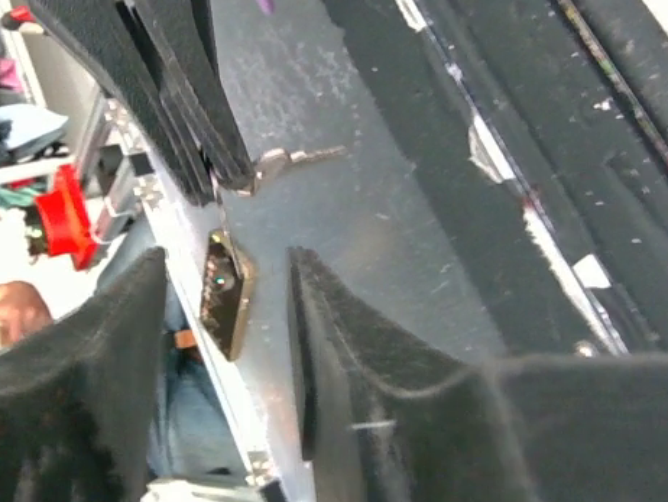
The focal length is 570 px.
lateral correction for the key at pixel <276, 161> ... Right.
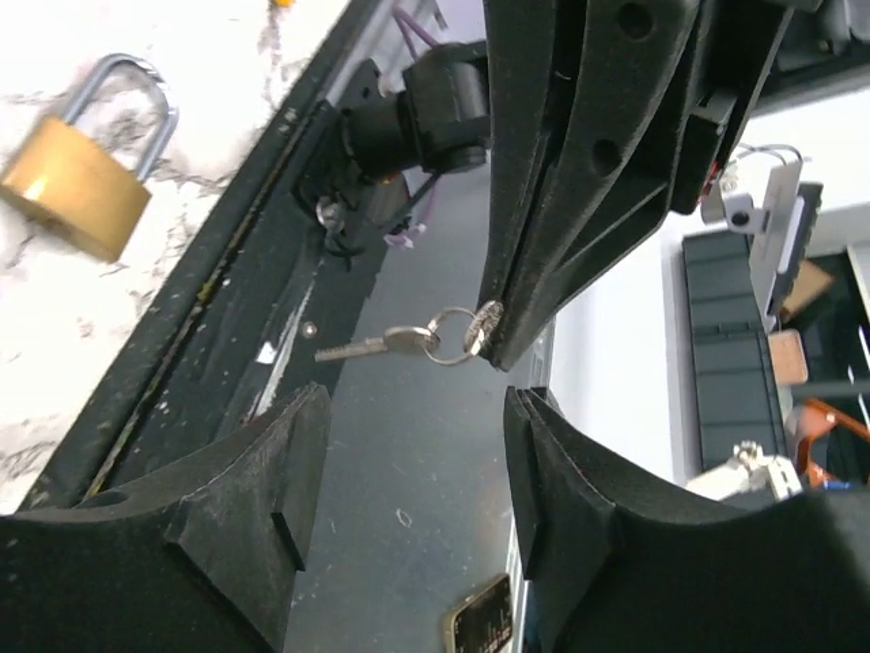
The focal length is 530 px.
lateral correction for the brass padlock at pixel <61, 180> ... Left.
